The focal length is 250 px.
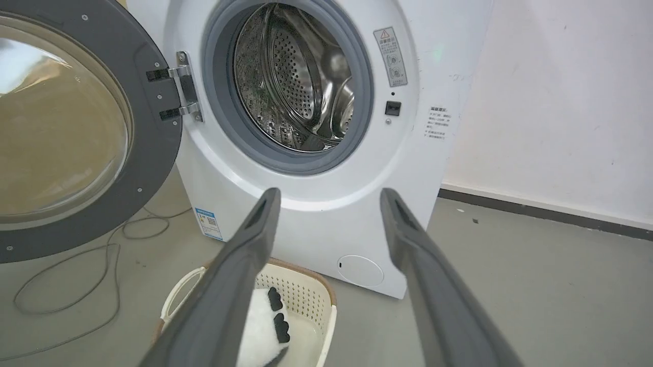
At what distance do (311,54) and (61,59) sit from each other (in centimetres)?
58.6

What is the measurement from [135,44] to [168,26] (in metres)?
0.07

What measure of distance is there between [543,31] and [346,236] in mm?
747

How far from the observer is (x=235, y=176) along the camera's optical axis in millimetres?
593

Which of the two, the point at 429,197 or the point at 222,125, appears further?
the point at 222,125

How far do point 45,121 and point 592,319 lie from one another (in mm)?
1176

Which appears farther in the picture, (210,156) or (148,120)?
(210,156)

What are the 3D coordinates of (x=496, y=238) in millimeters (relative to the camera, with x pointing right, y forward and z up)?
(563, 810, -185)

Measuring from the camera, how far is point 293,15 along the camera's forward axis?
2.345ft

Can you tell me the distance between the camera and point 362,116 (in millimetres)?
416

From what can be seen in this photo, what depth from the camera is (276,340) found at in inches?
17.90

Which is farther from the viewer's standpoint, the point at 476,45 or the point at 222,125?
the point at 222,125

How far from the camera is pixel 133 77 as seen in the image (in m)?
0.42

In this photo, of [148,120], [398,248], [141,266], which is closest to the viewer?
[398,248]

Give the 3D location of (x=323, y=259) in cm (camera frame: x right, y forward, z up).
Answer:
(-0.5, 62.4, -19.4)

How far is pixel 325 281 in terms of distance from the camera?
500mm

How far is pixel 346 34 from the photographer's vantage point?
0.36 metres

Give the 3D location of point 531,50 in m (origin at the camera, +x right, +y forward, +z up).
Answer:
(0.566, 0.659, 0.362)

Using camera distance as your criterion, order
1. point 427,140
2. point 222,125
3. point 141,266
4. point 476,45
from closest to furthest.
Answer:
point 476,45 → point 427,140 → point 222,125 → point 141,266

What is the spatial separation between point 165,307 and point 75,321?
1.187 ft

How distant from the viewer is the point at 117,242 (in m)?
0.79

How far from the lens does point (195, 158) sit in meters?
0.59

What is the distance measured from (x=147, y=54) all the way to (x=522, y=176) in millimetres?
1079
